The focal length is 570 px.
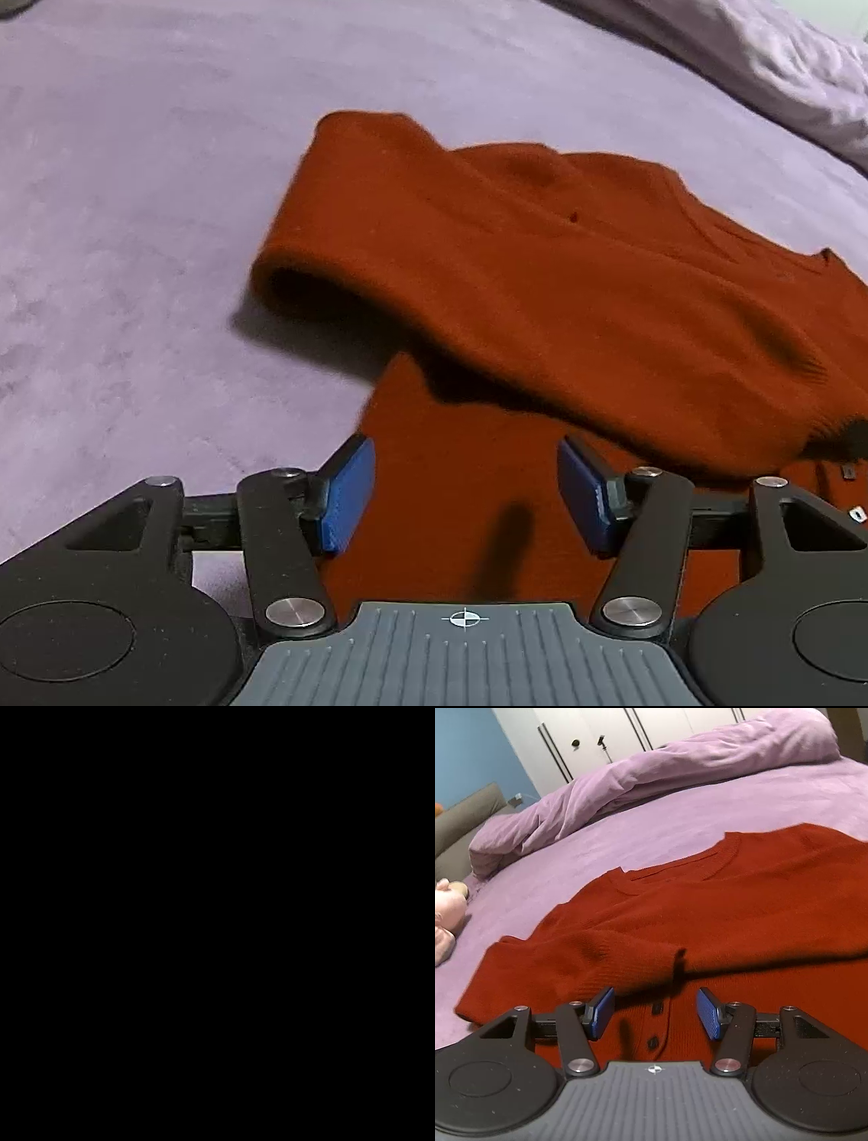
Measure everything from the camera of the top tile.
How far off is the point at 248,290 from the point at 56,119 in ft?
0.564

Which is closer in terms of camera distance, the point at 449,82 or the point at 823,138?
the point at 449,82

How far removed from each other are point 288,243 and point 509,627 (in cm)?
16.4

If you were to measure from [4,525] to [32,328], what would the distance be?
7.6 centimetres

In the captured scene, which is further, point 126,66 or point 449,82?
point 449,82

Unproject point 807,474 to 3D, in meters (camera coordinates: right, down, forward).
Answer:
(0.176, 0.062, 0.226)

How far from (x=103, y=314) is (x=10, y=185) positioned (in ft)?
0.340

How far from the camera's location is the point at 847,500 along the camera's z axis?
22.4cm

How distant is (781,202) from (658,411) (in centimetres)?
40.3

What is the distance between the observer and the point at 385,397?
19.3 cm

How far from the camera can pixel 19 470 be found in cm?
14.3

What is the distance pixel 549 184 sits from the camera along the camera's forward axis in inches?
12.85

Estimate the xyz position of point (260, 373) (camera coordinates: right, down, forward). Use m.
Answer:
(-0.062, 0.008, 0.198)

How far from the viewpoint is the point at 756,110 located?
0.699m

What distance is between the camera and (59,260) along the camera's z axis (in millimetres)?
196

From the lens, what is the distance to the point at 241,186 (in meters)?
0.259

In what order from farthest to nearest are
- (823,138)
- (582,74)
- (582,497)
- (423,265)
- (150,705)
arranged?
(823,138) > (582,74) > (423,265) > (582,497) > (150,705)

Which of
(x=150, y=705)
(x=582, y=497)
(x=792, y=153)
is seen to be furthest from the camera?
(x=792, y=153)

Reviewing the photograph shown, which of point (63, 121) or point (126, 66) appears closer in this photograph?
point (63, 121)

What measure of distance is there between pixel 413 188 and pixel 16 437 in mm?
190

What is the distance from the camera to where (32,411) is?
0.513ft

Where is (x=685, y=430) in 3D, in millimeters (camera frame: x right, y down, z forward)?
(95, 31, 201)

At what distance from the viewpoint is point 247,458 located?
176mm
